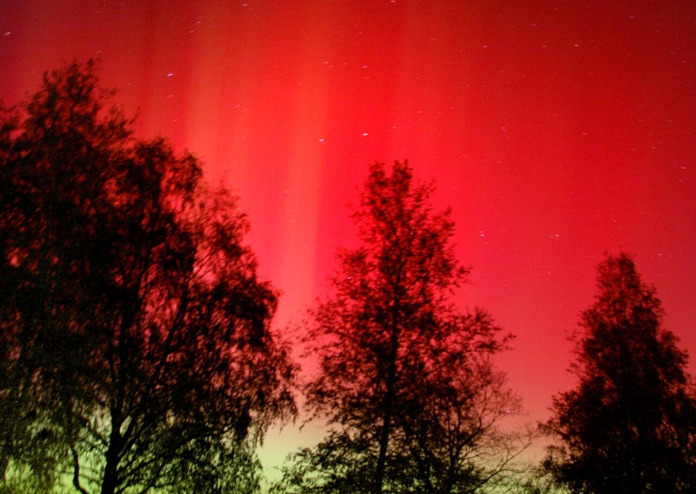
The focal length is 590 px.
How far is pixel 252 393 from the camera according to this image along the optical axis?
18436 millimetres

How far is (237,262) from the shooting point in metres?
19.2

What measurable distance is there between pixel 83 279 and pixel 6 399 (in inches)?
146

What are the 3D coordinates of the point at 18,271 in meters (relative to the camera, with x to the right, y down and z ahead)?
(-8.60, 0.63, 16.35)

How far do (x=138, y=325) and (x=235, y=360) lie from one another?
3.01 metres

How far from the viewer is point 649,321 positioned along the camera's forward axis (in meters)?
21.9

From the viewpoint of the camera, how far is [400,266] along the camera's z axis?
733 inches

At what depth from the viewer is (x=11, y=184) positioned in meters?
18.2

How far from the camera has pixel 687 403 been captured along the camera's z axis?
20277 millimetres

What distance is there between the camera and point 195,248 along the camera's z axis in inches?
748

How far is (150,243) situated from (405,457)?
10074mm

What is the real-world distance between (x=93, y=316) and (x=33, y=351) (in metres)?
1.78

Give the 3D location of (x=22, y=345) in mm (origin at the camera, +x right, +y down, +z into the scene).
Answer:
(-8344, 2544, 16056)

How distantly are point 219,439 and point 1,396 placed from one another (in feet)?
18.4

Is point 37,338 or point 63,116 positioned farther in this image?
point 63,116

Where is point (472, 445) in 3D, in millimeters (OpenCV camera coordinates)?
(4379, 6953, 20520)

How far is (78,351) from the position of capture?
646 inches

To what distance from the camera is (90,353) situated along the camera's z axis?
55.9ft

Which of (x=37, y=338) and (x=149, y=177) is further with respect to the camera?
(x=149, y=177)

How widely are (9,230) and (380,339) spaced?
1116cm
